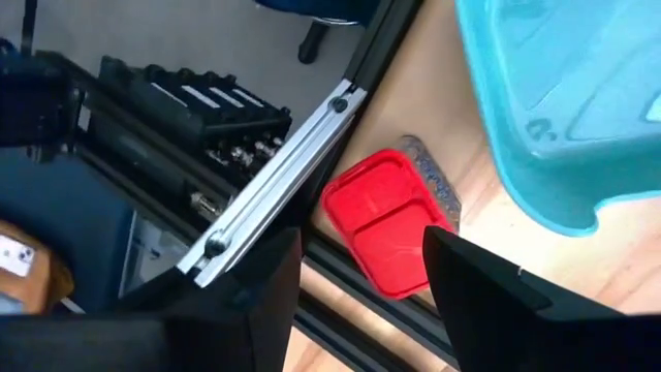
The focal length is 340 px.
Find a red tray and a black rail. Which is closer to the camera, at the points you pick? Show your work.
Red tray: at (387, 221), depth ≈ 15.7 cm
Black rail: at (378, 47), depth ≈ 21.8 cm
Compare the depths: 15.7 < 21.8
Closer to the camera: red tray
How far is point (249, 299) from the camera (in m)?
0.062
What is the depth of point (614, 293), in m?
0.201
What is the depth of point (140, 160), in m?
0.299
